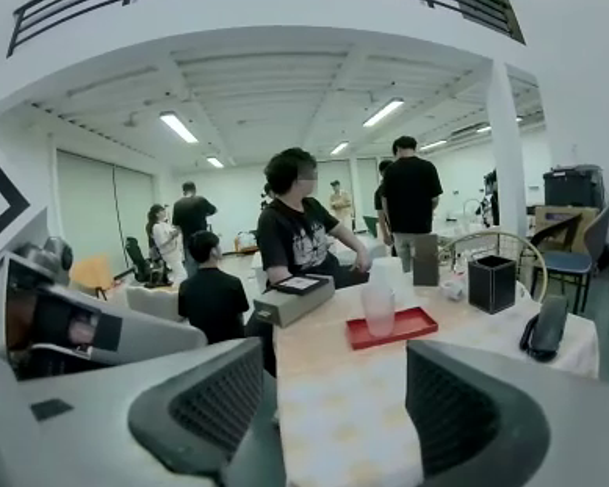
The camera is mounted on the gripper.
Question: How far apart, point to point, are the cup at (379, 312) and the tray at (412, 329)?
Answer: 9 centimeters

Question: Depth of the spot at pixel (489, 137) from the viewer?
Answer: 371 centimeters

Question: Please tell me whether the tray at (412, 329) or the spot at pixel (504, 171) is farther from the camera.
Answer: the spot at pixel (504, 171)

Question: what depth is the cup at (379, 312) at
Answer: 48 centimeters

